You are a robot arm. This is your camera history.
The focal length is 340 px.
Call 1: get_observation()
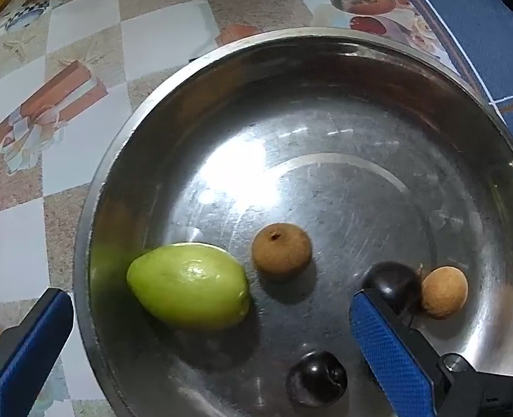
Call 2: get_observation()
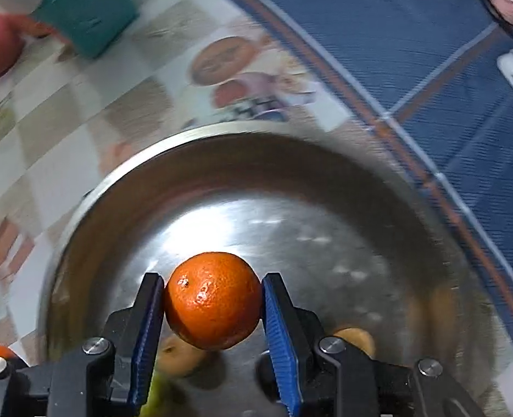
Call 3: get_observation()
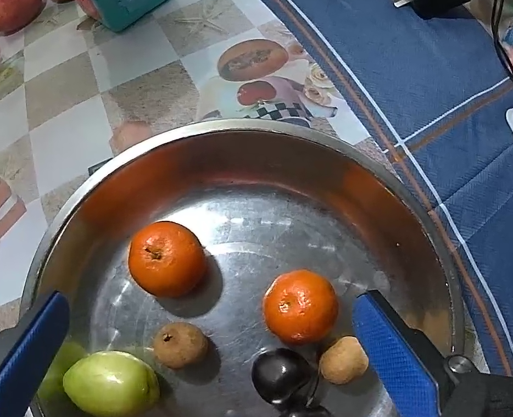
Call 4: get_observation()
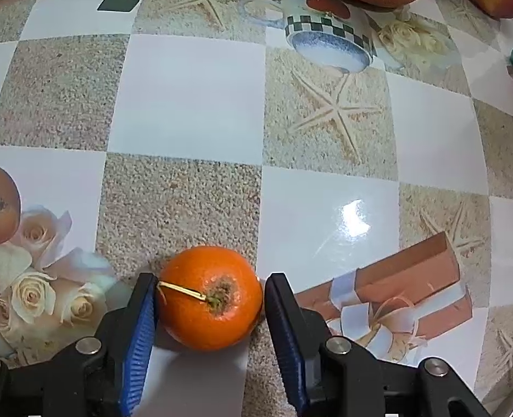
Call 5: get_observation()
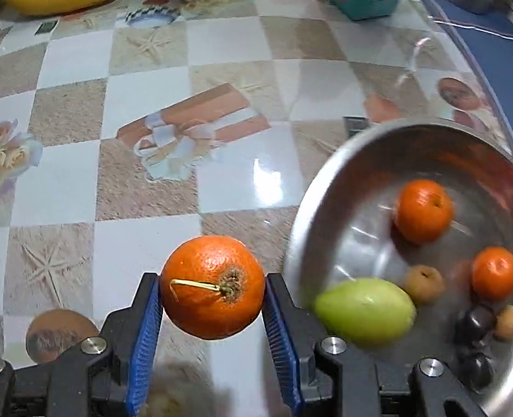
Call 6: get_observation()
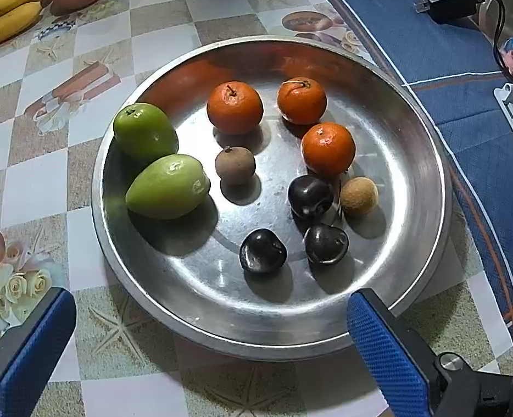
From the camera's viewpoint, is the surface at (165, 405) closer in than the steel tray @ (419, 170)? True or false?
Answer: true
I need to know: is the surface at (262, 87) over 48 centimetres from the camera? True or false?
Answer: false
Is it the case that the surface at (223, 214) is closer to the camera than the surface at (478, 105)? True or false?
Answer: true
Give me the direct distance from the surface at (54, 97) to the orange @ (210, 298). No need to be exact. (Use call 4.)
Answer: The straight-line distance between the surface at (54, 97) and the orange @ (210, 298) is 12 centimetres.
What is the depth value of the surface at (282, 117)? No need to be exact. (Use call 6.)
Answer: Seen from the camera, the surface at (282, 117) lies at a depth of 26 centimetres.
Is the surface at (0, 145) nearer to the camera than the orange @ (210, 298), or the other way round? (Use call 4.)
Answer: Of the orange @ (210, 298) and the surface at (0, 145), nearest the camera position is the orange @ (210, 298).
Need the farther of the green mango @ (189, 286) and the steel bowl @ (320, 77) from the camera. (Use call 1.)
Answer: Between the steel bowl @ (320, 77) and the green mango @ (189, 286), the one that lies farther from the camera is the steel bowl.
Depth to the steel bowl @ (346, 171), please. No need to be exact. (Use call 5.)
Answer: The depth of the steel bowl @ (346, 171) is 19 centimetres.
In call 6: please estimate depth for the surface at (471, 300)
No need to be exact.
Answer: Looking through the camera, the surface at (471, 300) is about 20 centimetres away.
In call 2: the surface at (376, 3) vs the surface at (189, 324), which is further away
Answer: Of the pair the surface at (376, 3) and the surface at (189, 324), the one farther out is the surface at (376, 3).
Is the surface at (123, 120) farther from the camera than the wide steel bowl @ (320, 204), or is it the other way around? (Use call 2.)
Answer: Of the surface at (123, 120) and the wide steel bowl @ (320, 204), the camera is farther from the surface at (123, 120).
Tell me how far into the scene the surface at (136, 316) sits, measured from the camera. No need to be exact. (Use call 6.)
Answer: The range from the camera to the surface at (136, 316) is 19 centimetres.
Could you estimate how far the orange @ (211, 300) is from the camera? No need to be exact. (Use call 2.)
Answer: Looking through the camera, the orange @ (211, 300) is about 10 centimetres away.
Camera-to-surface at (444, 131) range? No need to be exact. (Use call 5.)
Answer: The distance between the lens and the surface at (444, 131) is 21 centimetres.
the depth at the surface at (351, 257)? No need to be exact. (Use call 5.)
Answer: The distance between the lens and the surface at (351, 257) is 20 centimetres.
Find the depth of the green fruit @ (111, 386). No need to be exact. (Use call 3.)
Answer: The distance from the camera to the green fruit @ (111, 386) comes out to 13 centimetres.
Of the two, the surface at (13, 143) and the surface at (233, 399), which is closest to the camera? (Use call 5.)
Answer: Between the surface at (13, 143) and the surface at (233, 399), the one more in the foreground is the surface at (233, 399).
